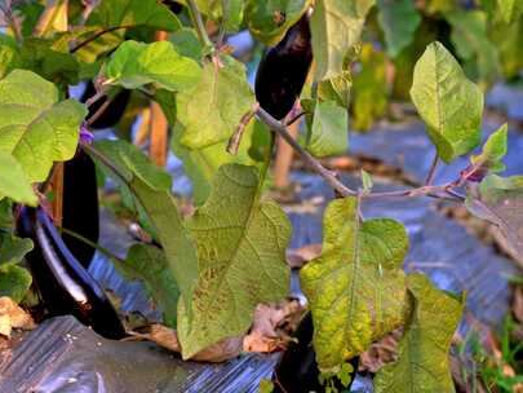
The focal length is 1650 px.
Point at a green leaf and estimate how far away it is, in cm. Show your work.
Location: (234, 260)
Opposite edges: (195, 353), (255, 169)
Size in the image = sqrt((255 - 195)^2 + (353 - 169)^2) = 194 px
True size: about 20.7 cm
Depth = focal length * true size / size in the image = 1650 * 20.7 / 194 = 176.1 cm
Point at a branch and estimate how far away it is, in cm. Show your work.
Location: (305, 154)
Opposite edges: (257, 109), (353, 195)
Size in the image = sqrt((353 - 257)^2 + (195 - 109)^2) = 129 px
True size: about 13.5 cm
Depth = focal length * true size / size in the image = 1650 * 13.5 / 129 = 172.7 cm
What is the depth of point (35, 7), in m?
2.081
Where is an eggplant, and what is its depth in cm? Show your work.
Location: (65, 277)
Opposite edges: (18, 212), (114, 339)
Size in the image = sqrt((114 - 18)^2 + (339 - 212)^2) = 159 px
True size: about 18.3 cm
Depth = focal length * true size / size in the image = 1650 * 18.3 / 159 = 189.9 cm
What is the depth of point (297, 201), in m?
3.055
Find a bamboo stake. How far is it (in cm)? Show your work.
Location: (158, 124)
Opposite edges: (158, 164), (159, 31)
Size in the image = sqrt((159 - 158)^2 + (164 - 31)^2) = 133 px
True size: about 19.8 cm
Depth = focal length * true size / size in the image = 1650 * 19.8 / 133 = 245.6 cm
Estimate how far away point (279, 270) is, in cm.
175.8
